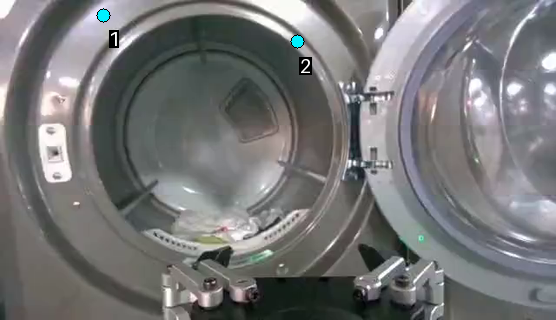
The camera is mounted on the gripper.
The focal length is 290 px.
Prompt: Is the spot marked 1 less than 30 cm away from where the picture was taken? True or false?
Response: True

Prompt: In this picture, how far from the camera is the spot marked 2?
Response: Roughly 19.6 cm from the viewpoint.

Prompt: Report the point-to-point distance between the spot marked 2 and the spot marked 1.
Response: Looks like 13.8 cm.

